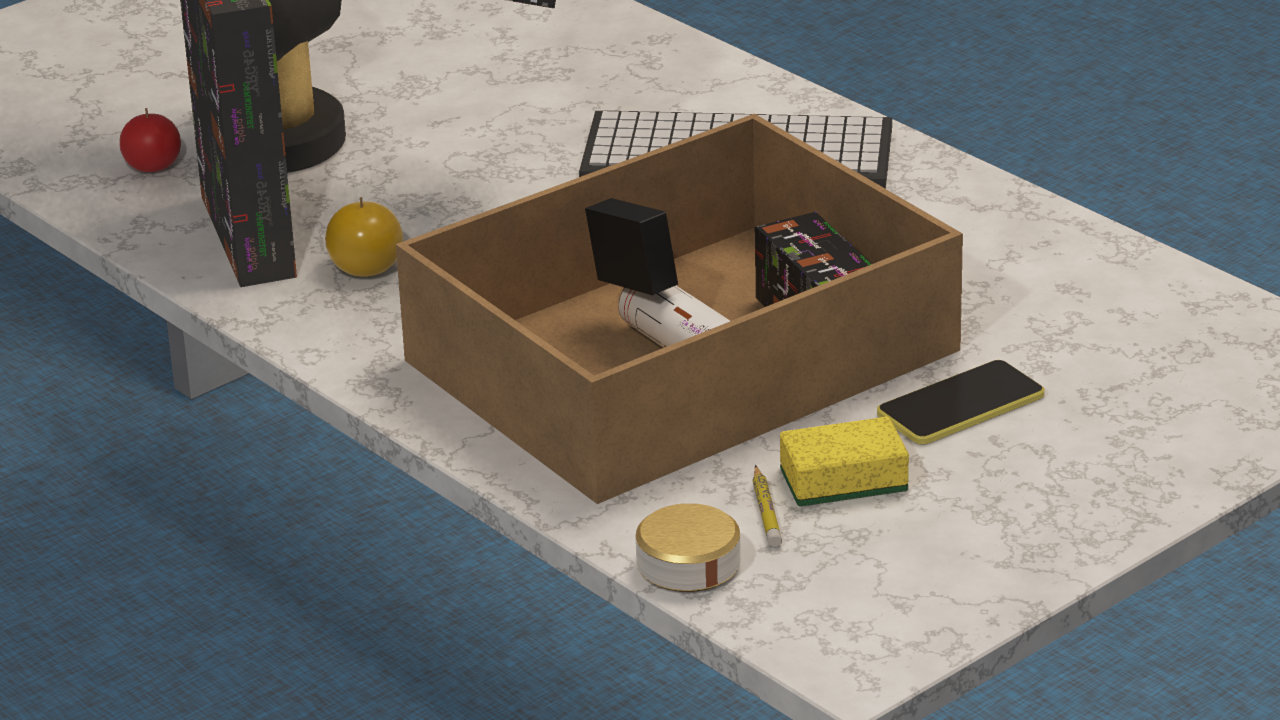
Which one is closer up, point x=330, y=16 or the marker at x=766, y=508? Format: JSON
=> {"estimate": "marker at x=766, y=508"}
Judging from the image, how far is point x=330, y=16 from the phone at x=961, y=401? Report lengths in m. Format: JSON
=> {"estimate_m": 0.81}
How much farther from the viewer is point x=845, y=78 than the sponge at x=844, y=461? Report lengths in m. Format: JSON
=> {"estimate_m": 2.67}
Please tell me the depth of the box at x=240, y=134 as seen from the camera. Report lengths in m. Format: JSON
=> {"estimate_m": 3.14}
